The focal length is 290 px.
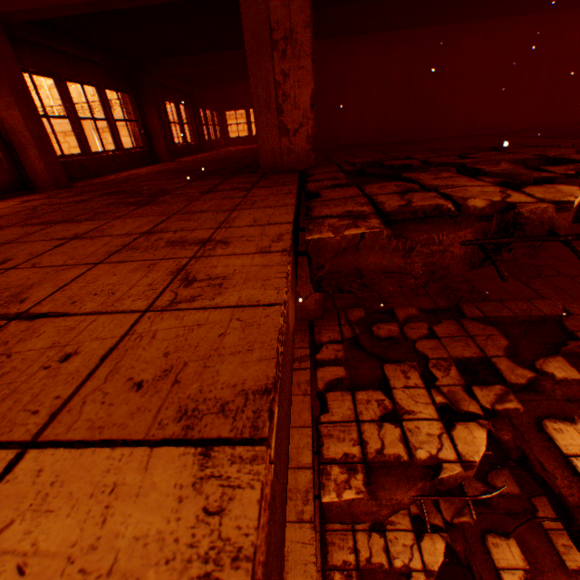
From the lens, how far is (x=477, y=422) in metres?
3.83

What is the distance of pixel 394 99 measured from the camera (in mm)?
8438

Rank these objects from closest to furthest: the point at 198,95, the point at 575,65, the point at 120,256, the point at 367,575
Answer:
the point at 120,256 → the point at 367,575 → the point at 575,65 → the point at 198,95

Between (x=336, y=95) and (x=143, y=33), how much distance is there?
198 inches

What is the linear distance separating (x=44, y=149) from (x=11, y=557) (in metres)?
6.50

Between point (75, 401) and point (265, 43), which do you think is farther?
point (265, 43)

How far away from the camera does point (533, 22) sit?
296 inches

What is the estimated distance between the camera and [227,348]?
2.97ft

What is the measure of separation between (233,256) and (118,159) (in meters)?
8.04

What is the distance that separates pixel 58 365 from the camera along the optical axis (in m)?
0.90

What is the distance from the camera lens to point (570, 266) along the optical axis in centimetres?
730

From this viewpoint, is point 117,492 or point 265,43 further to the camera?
point 265,43

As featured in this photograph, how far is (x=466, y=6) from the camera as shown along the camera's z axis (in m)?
6.39

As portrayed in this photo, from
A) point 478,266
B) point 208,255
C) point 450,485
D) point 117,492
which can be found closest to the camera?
point 117,492

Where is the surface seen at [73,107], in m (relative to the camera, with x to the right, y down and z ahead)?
(-4.66, -3.94, 6.25)

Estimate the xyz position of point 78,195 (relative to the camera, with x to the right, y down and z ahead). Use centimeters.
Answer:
(-320, -143, 439)

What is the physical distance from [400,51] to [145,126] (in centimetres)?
772

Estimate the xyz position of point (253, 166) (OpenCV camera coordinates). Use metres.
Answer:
(-0.77, -2.60, 6.09)

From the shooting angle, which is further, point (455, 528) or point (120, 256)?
point (455, 528)

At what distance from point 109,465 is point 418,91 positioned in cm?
1062

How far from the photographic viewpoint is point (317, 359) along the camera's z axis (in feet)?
16.9

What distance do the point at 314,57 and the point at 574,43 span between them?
684 centimetres

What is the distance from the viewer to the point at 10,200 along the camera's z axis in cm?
450
